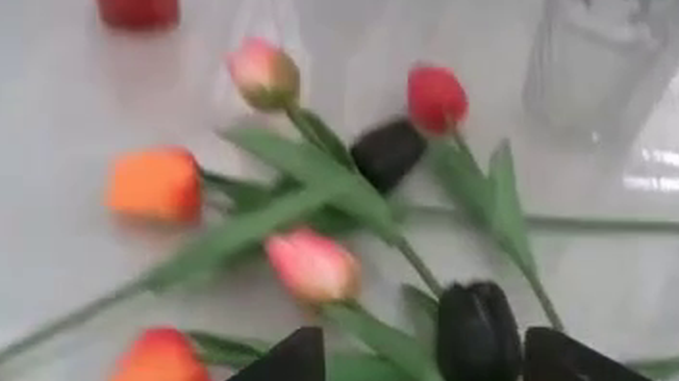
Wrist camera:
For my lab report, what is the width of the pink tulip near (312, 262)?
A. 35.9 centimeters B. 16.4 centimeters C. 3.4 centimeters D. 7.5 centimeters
C
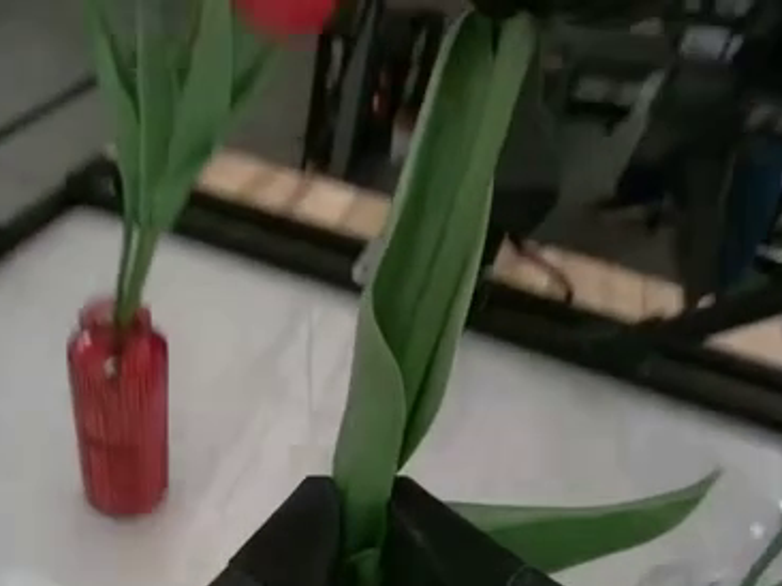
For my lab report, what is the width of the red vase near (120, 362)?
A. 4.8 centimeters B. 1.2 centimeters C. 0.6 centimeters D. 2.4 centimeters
A
